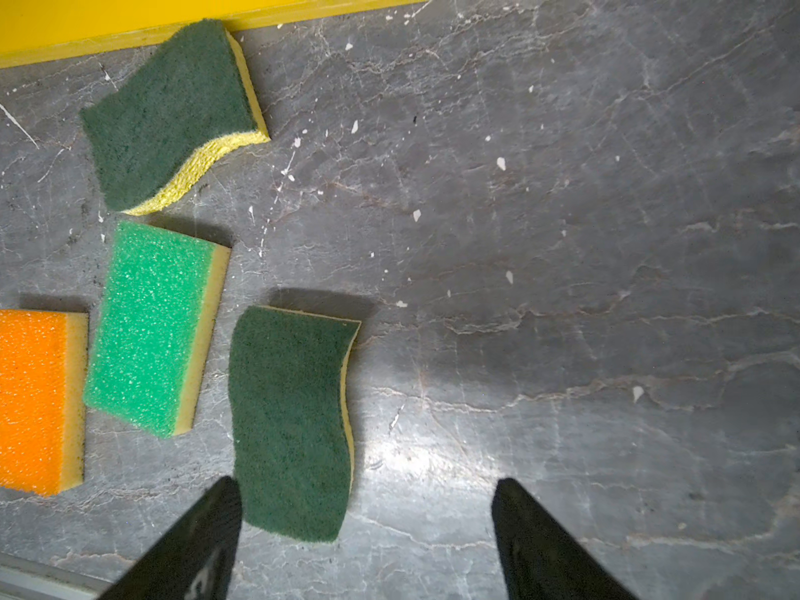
To set a cup down right next to the bright green sponge at [153, 327], which side of the image should it go on, left or right? Answer: Left.
Which side of the bright green sponge at [153, 327], left or right as the camera sees it, would you poke so that it slides farther from the orange sponge at [26, 400]? Answer: Left.
